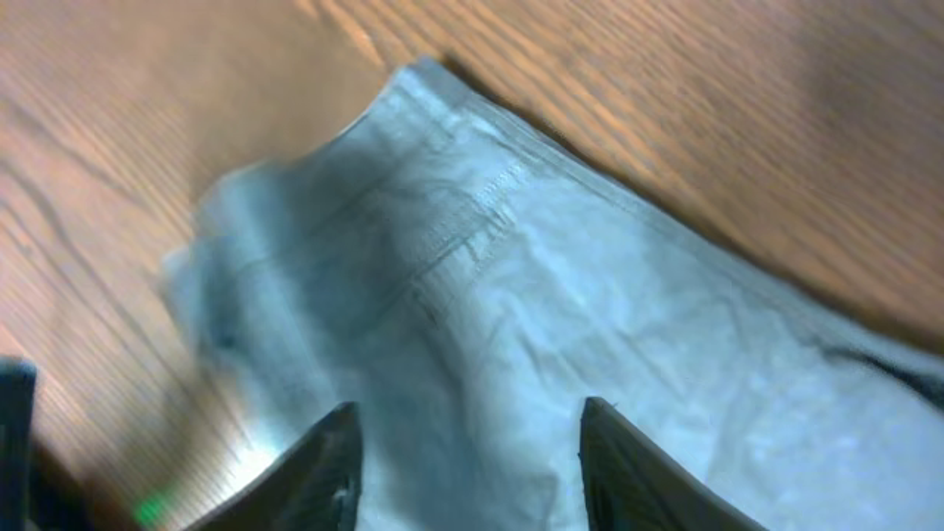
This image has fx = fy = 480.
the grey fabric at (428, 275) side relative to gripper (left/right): Left
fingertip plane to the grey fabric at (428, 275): 0.197 metres
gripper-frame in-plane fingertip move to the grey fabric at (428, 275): 0.026 metres left, 0.060 metres down
